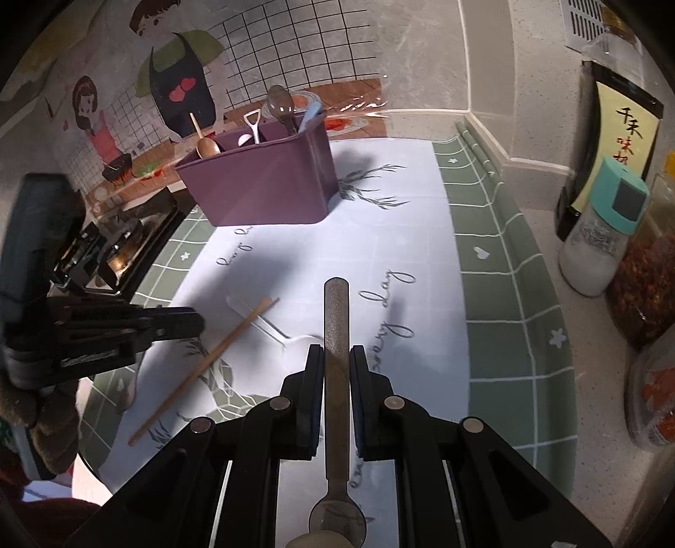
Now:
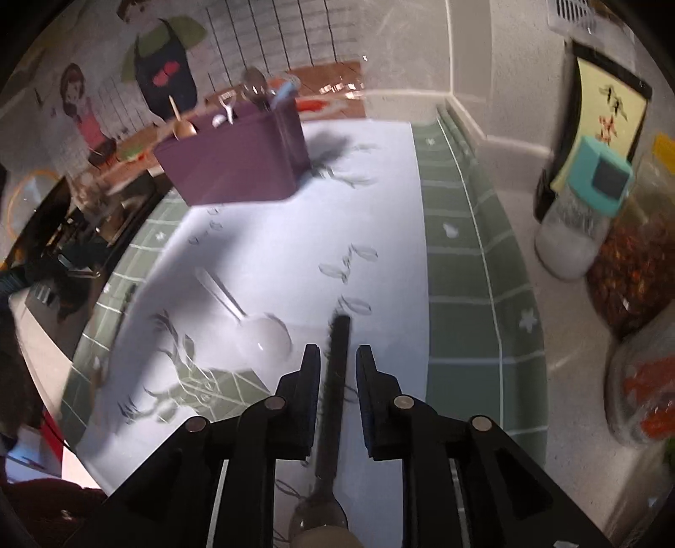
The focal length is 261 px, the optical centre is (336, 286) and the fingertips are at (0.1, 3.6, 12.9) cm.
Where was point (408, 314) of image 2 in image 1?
[447, 336]
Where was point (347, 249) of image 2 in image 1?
[385, 273]
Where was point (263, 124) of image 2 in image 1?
[293, 144]
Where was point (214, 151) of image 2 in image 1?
[239, 170]
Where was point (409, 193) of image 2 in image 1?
[439, 214]
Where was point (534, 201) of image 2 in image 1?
[555, 219]
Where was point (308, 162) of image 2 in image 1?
[336, 183]
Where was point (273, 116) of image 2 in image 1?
[304, 136]
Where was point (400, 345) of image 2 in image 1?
[441, 367]
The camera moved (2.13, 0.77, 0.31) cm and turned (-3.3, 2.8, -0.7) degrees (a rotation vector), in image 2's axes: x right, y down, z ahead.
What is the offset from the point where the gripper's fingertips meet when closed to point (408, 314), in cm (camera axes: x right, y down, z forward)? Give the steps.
Match in image 1: (447, 336)
Lens distortion: too large to triangulate
Depth by eye ≈ 17.4 cm
Right of the camera ≈ 5.0 cm
Down from the camera ≈ 1.9 cm
Offset = (right, down, depth) − fingertips = (5.0, 1.9, 17.4) − (0.1, 3.6, 12.9) = (4.9, -1.7, 4.5) cm
Between the fingers? no
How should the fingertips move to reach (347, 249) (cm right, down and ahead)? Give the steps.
Match in image 1: (385, 273)
Lens distortion: small
Without the rotation = (385, 273) rotated by (3.3, -2.8, 0.7) degrees = (372, 259)
Shift in x = 372 − 347 = 25 px
Pixels from centre = 372 − 336 = 36 px
Depth = (focal length × move right − pixels from centre × move ahead) ÷ shift = (261 × 2.13 − 36 × 0.31) ÷ 25 = (555.93 − 11.16) ÷ 25 = 544.77 ÷ 25 = 21.8 cm
Right of the camera = (x − centre x) × depth ÷ focal length = (347 − 336) × 21.8 ÷ 261 = 0.9 cm
Down from the camera = (y − centre y) × depth ÷ focal length = (249 − 286) × 21.8 ÷ 261 = -3.1 cm
Offset = (right, down, depth) − fingertips = (0.9, -3.1, 21.8) − (0.1, 3.6, 12.9) = (0.8, -6.7, 8.9) cm
Between the fingers? no
